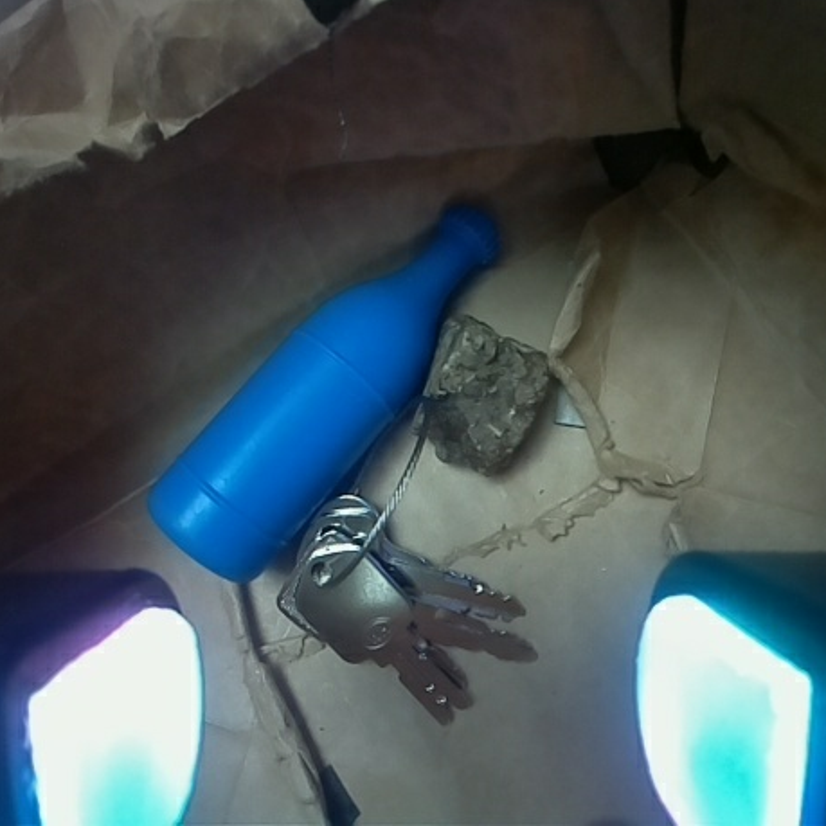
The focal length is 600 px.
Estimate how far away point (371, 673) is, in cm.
14.5
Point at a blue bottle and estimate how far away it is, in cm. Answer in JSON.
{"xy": [296, 430], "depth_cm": 13.5}
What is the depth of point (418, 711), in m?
0.141
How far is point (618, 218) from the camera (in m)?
0.153
